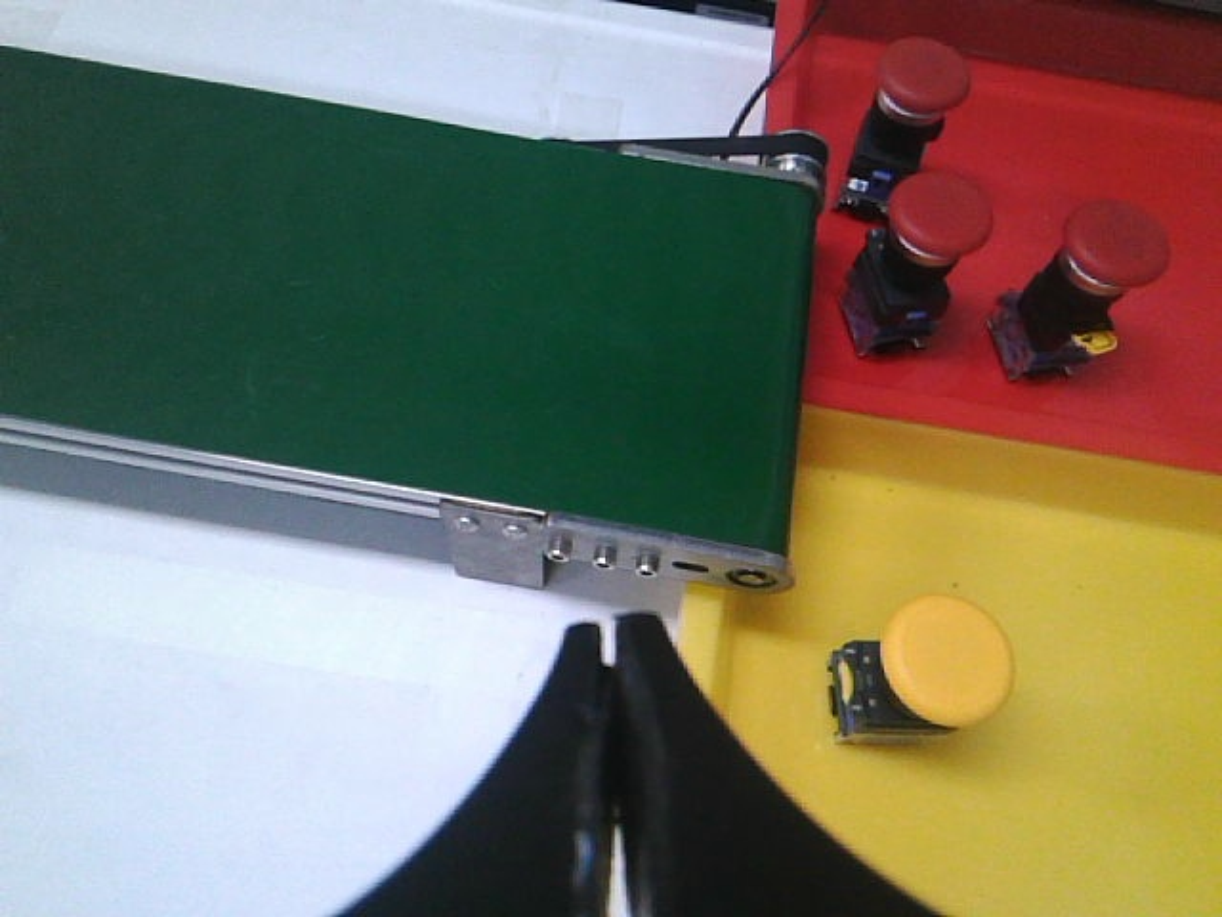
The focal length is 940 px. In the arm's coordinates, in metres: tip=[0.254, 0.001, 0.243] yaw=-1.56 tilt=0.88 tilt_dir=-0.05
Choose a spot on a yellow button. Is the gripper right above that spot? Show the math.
Yellow button: at (948, 660)
Where the gripper would land: (579, 874)
Error right in the image ≈ 0.103 m
Error up in the image ≈ 0.047 m
Image right, in the arm's axes = (cos(yaw), sin(yaw)) = (cos(-1.56), sin(-1.56)) = (0.011, -1.000)
Image up, in the arm's axes = (-sin(yaw), cos(yaw)) = (1.000, 0.011)
Move = error right × image right + error up × image up = 0.103 × (0.011, -1.000) + 0.047 × (1.000, 0.011) = (0.048, -0.102) m
New position = tip + move = (0.254, 0.001) + (0.048, -0.102) = (0.302, -0.101) m
Distance to move = √(0.048² + (-0.102)²) = 0.113 m
Lined up (within 0.02 m)? 0.113 ≥ 0.02, so no
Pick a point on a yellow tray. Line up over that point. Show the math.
Yellow tray: at (1075, 803)
Where the gripper would land: (579, 874)
Error right in the image ≈ 0.171 m
Error up in the image ≈ 0.020 m
Image right, in the arm's axes = (cos(yaw), sin(yaw)) = (cos(-1.56), sin(-1.56)) = (0.011, -1.000)
Image up, in the arm's axes = (-sin(yaw), cos(yaw)) = (1.000, 0.011)
Move = error right × image right + error up × image up = 0.171 × (0.011, -1.000) + 0.020 × (1.000, 0.011) = (0.022, -0.171) m
New position = tip + move = (0.254, 0.001) + (0.022, -0.171) = (0.276, -0.170) m
Distance to move = √(0.022² + (-0.171)²) = 0.172 m
Already lined up (within 0.02 m)? 0.172 ≥ 0.02, so no
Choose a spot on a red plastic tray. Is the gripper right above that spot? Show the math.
Red plastic tray: at (1051, 142)
Where the gripper would land: (579, 874)
Error right in the image ≈ 0.230 m
Error up in the image ≈ 0.323 m
Image right, in the arm's axes = (cos(yaw), sin(yaw)) = (cos(-1.56), sin(-1.56)) = (0.011, -1.000)
Image up, in the arm's axes = (-sin(yaw), cos(yaw)) = (1.000, 0.011)
Move = error right × image right + error up × image up = 0.230 × (0.011, -1.000) + 0.323 × (1.000, 0.011) = (0.326, -0.226) m
New position = tip + move = (0.254, 0.001) + (0.326, -0.226) = (0.580, -0.225) m
Distance to move = √(0.326² + (-0.226)²) = 0.397 m
Lined up (within 0.02 m)? 0.397 ≥ 0.02, so no
